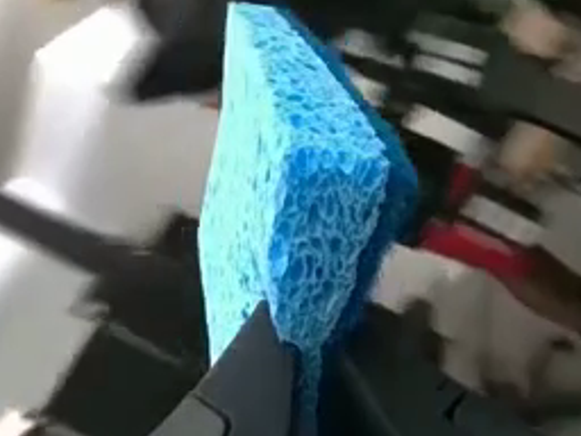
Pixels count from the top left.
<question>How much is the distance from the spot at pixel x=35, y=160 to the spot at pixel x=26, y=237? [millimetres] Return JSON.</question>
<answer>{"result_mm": 3506}</answer>
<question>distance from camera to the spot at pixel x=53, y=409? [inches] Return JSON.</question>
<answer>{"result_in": 120.8}</answer>
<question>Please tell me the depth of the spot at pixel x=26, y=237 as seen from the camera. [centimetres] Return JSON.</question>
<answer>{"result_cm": 75.7}</answer>
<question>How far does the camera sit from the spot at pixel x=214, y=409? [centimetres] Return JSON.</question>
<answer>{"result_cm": 7.1}</answer>
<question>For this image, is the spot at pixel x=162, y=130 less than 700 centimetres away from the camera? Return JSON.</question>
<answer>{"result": true}</answer>
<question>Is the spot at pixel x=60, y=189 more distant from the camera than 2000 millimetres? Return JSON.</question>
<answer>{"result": true}</answer>
